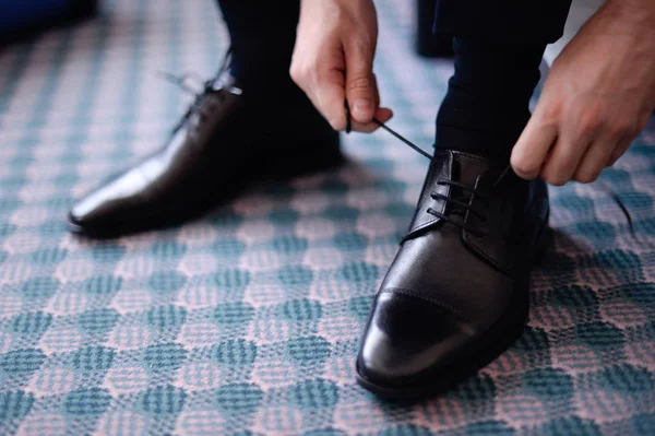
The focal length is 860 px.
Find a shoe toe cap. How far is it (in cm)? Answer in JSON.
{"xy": [409, 340], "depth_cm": 65.2}
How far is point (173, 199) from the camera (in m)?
0.852
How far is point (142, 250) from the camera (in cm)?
83.3
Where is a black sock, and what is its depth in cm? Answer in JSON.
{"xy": [488, 97], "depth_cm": 71.9}
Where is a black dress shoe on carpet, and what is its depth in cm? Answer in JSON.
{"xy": [213, 158], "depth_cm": 87.2}
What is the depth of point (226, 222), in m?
0.870
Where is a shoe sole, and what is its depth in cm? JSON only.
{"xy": [476, 349], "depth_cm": 66.8}
